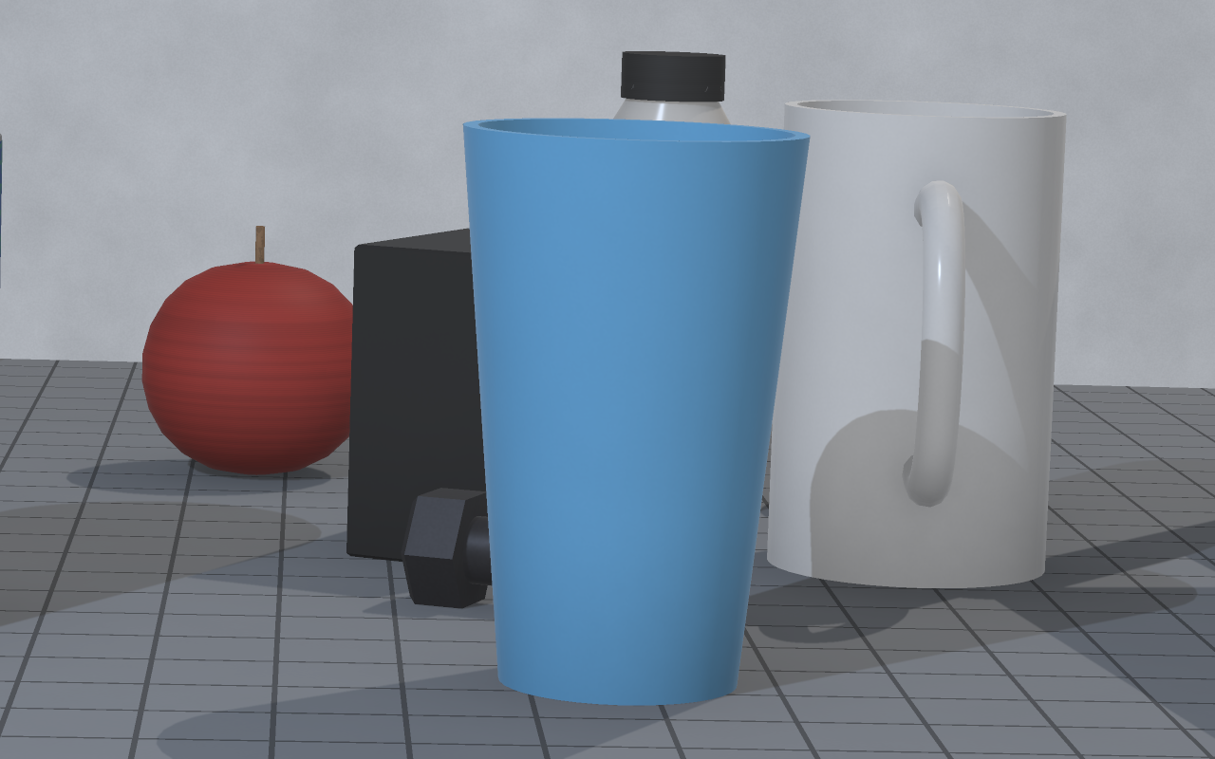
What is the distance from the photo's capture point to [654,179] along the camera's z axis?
2.562 ft

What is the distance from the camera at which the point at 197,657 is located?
838mm

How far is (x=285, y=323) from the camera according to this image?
1.069 meters

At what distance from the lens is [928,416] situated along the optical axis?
91.3 centimetres

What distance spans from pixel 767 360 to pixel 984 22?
0.766 meters

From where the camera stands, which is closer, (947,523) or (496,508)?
(496,508)

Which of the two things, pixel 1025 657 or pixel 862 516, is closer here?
pixel 1025 657

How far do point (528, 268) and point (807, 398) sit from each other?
0.182 meters

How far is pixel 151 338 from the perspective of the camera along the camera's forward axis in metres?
1.085

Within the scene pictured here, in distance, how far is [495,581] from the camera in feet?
2.685

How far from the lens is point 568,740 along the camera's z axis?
76.9 centimetres

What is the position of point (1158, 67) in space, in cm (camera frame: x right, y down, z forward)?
(21.5, -12.2, 155.8)

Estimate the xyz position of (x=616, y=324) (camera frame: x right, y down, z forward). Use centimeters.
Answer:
(0.2, -1.1, 78.7)

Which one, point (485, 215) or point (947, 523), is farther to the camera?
point (947, 523)

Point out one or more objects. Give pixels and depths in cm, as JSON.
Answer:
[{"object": "mug", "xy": [919, 345], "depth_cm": 94.5}]

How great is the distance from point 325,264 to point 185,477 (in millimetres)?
463

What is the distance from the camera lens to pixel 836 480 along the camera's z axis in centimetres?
95.5

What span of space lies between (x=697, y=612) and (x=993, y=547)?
169 millimetres
